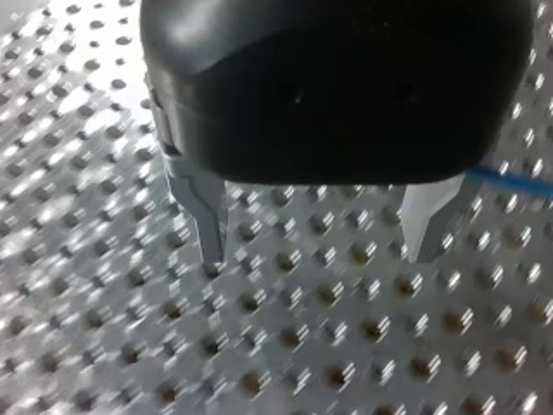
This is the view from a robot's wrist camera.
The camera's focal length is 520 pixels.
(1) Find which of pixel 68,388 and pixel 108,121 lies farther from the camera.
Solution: pixel 108,121
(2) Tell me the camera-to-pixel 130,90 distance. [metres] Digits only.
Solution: 0.250
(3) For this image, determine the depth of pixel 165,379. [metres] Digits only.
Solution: 0.180
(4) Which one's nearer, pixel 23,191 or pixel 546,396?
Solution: pixel 546,396
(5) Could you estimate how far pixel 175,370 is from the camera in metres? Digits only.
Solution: 0.182
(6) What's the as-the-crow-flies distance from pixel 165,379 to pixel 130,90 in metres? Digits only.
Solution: 0.137
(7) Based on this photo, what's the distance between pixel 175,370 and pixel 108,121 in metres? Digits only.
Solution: 0.120
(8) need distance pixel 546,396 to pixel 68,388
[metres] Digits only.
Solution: 0.160
